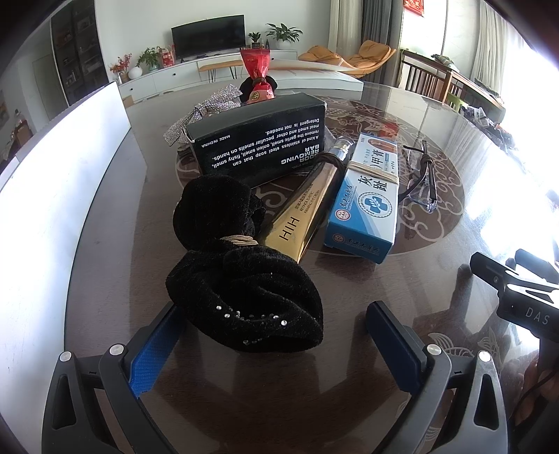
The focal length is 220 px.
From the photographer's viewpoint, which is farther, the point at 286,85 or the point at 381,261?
the point at 286,85

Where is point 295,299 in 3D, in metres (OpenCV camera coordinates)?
(0.009, 0.024, 0.089)

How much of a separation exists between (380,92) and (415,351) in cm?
56.9

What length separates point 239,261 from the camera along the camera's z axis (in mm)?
90

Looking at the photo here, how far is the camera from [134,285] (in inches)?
4.93

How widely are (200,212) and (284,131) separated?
0.282 feet

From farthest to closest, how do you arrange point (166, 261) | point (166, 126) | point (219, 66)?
point (219, 66) > point (166, 126) > point (166, 261)

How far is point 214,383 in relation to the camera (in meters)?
0.094

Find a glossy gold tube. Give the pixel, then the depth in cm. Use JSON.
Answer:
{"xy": [300, 220], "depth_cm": 13.7}

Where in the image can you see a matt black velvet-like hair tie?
(245,297)

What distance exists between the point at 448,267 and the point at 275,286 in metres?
0.143

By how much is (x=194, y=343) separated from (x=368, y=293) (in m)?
0.108

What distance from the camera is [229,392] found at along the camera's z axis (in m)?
0.092

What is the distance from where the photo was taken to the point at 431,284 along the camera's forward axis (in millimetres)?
123

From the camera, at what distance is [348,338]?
10.8 cm

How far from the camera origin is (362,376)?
0.095 meters

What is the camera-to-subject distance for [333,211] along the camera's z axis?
0.124 meters

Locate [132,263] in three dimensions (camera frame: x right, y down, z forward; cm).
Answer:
(-10.6, 1.6, 13.4)

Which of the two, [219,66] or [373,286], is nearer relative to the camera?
[373,286]
